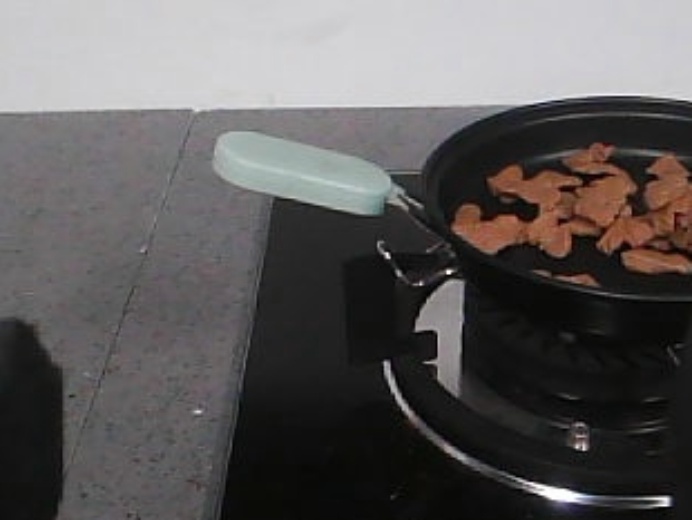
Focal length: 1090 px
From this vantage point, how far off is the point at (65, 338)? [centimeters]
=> Roughly 50.1 centimeters from the viewpoint.
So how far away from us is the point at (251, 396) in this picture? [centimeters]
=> About 45.6 centimeters from the camera.
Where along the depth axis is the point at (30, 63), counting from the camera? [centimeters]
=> I'd say 69.3 centimeters.
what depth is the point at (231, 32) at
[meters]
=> About 0.679 meters from the camera.
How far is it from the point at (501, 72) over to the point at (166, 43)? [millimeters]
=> About 213 millimeters.
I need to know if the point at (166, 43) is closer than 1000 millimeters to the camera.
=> yes
